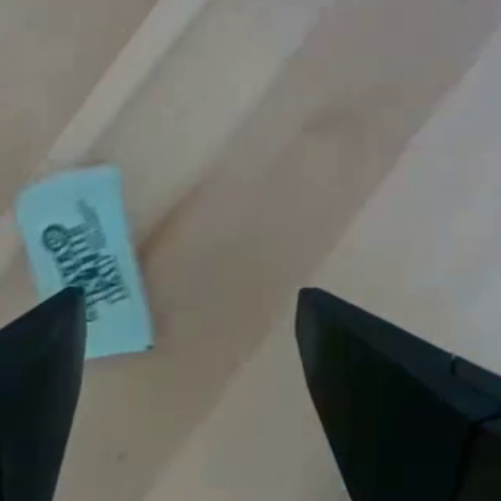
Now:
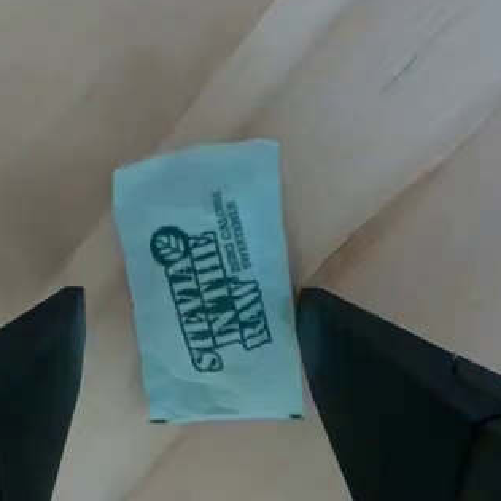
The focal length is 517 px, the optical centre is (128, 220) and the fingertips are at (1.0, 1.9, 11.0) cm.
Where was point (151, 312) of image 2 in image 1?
[49, 284]
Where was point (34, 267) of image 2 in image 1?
out of view
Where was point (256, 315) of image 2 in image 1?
[115, 278]
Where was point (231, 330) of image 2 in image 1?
[98, 290]
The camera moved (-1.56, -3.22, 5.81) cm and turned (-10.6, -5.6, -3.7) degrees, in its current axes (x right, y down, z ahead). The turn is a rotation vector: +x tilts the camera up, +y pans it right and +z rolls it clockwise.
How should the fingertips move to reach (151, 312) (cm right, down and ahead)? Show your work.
Same point in image 1: (49, 284)
Lens distortion: small
With the camera's turn undone = (49, 284) rotated by (10.6, 5.6, 3.7) degrees = (100, 184)
Disparity in y = 184 - 312 = -128 px
Pixels from centre = 184 - 220 = -36 px
Depth = (focal length * move down - pixels from centre * move ahead) / disparity = (517 * (-3.22) - (-36) * 5.81) / (-128) = (-1664.74 - (-209.16)) / (-128) = -1455.58 / (-128) = 11.4 cm
Right of the camera = (x - centre x) * depth / focal length = (151 - 128) * 11.4 / 517 = 0.5 cm
Down from the camera = (y - centre y) * depth / focal length = (312 - 220) * 11.4 / 517 = 2.0 cm
From the fingertips = (right, down, depth) - fingertips = (0.5, 2.0, 11.4) - (1.0, 1.9, 11.0) = (-0.5, 0.1, 0.4) cm
Would closing now pinch that exact spot? yes
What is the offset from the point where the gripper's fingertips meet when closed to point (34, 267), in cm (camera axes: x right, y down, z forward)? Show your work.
Same point in image 1: out of view, so can't triangulate
Depth by eye: about 11.2 cm
Right of the camera = (x - centre x) * depth / focal length = (34 - 128) * 11.2 / 517 = -2.0 cm
Down from the camera = (y - centre y) * depth / focal length = (267 - 220) * 11.2 / 517 = 1.0 cm
From the fingertips = (right, down, depth) - fingertips = (-2.0, 1.0, 11.2) - (1.0, 1.9, 11.0) = (-3.0, -0.9, 0.2) cm
Would closing now pinch that exact spot? maybe
